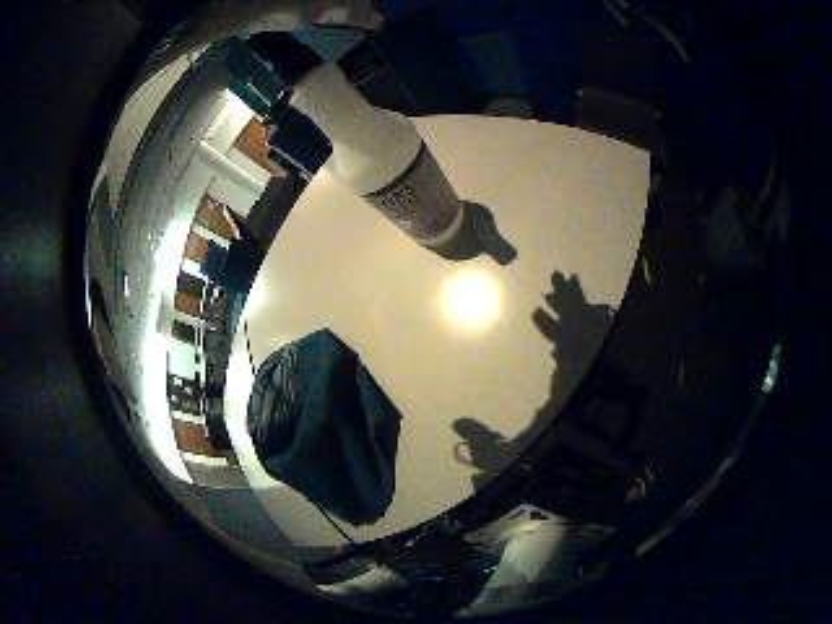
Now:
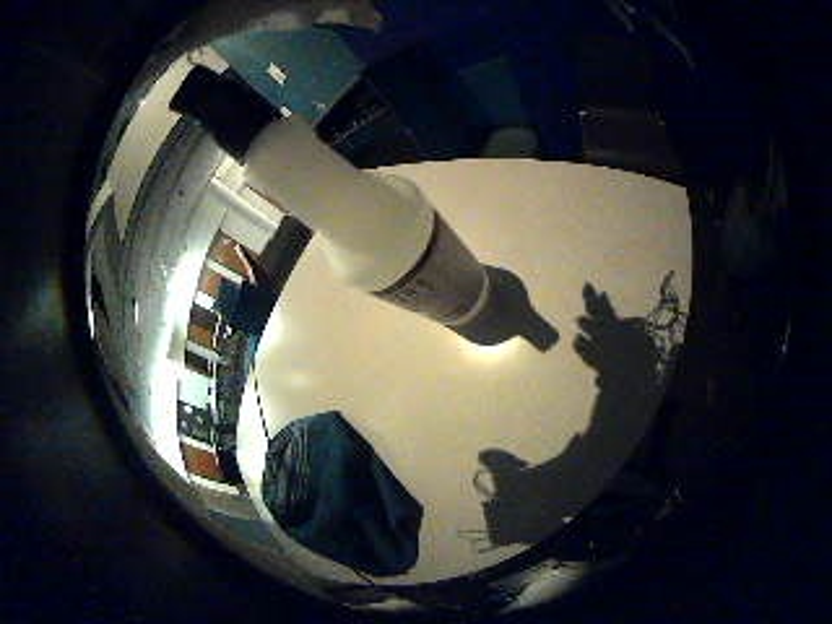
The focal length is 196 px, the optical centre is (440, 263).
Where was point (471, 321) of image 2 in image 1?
[445, 243]
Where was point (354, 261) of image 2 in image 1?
[362, 164]
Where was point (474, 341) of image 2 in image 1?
[448, 259]
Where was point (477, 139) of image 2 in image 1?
[476, 103]
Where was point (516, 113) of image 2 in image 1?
[515, 84]
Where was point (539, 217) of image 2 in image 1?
[511, 165]
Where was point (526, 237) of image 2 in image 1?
[498, 180]
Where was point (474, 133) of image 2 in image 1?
[474, 99]
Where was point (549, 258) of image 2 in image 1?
[515, 196]
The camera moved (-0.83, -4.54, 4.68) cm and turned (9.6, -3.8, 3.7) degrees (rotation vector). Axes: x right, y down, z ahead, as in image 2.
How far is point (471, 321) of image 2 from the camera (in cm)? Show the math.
In image 1: (445, 243)
Lens distortion: small
With the camera's turn undone = (445, 243) rotated by (-9.6, 3.8, -3.7) degrees = (458, 275)
Shift in y = 275 − 321 = -46 px
Pixels from centre = 275 − 263 = 12 px
Depth = (focal length × move down − pixels from centre × move ahead) ÷ shift = (196 × (-4.54) − 12 × 4.68) ÷ (-46) = (-889.84 − 56.16) ÷ (-46) = -946 ÷ (-46) = 20.6 cm
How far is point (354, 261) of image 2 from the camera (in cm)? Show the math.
In image 1: (362, 164)
Lens distortion: too large to triangulate
Depth by eye ≈ 9.8 cm
